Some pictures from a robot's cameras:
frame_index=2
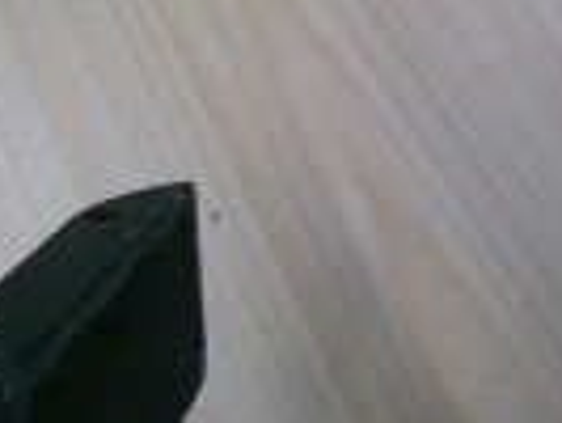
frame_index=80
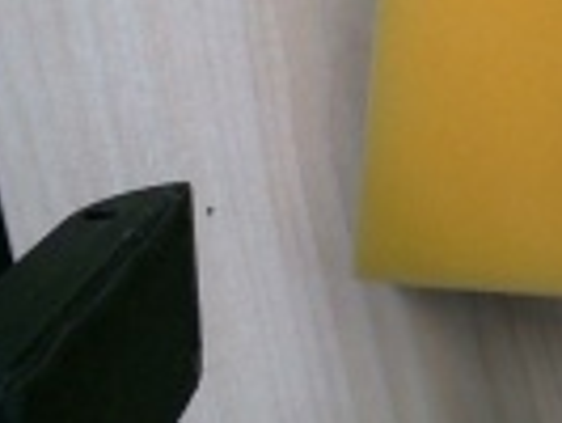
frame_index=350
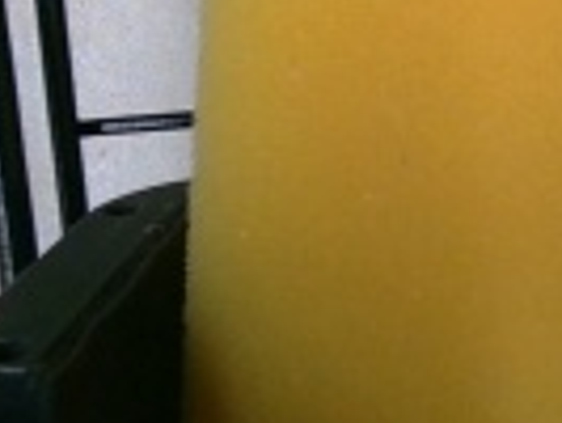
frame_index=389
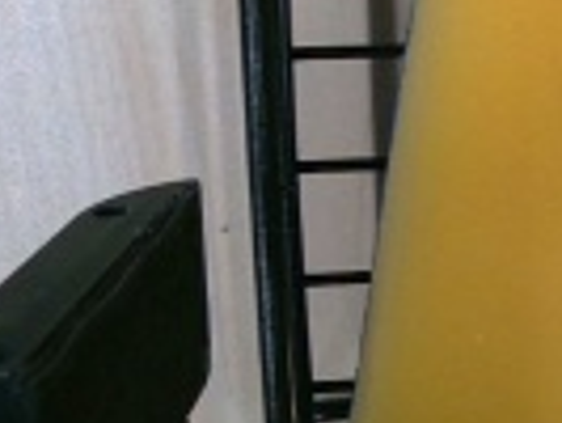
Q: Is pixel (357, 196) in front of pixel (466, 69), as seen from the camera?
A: no
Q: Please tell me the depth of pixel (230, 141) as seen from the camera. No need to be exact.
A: about 176 mm
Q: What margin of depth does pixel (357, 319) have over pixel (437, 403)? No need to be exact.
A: about 68 mm
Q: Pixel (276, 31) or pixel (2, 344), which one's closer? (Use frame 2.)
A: pixel (2, 344)
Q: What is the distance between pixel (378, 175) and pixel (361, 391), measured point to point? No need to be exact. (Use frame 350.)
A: about 16 mm
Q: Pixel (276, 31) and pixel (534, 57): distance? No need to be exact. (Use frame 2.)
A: about 43 mm
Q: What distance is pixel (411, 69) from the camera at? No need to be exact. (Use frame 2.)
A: about 147 mm
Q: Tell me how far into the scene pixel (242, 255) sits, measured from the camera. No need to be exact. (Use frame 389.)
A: about 181 mm
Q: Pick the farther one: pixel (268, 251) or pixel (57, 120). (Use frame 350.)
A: pixel (57, 120)
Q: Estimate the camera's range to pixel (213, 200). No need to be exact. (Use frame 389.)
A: about 179 mm
